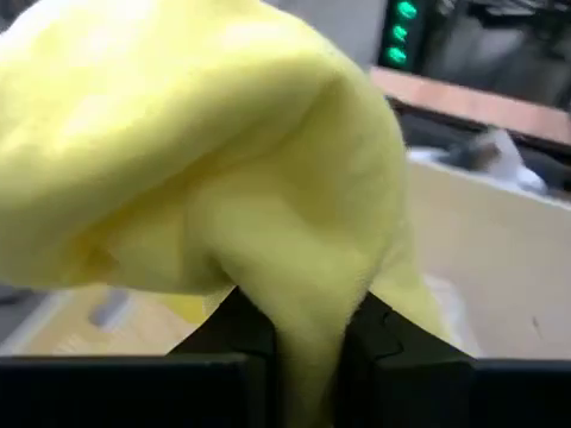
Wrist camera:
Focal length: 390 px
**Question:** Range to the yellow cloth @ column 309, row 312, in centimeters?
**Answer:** It's roughly 7.4 cm from the lens.

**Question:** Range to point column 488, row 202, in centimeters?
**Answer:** It's roughly 28.1 cm from the lens.

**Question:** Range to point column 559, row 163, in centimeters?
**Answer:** It's roughly 55.9 cm from the lens.

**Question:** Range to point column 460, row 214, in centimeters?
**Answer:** It's roughly 29.4 cm from the lens.

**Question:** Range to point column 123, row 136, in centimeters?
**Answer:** It's roughly 7.5 cm from the lens.

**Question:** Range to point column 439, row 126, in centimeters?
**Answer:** It's roughly 59.6 cm from the lens.

